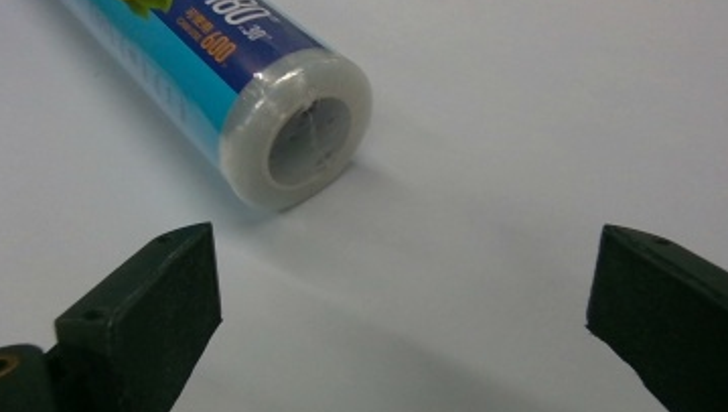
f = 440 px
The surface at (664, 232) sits 17 cm from the camera.
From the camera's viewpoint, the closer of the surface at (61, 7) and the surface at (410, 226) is the surface at (410, 226).
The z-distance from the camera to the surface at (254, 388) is 13 cm.
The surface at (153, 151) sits 18 cm from the camera.
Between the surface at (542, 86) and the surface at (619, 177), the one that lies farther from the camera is the surface at (542, 86).
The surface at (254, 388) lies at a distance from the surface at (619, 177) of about 17 cm.
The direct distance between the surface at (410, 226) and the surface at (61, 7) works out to 23 cm.
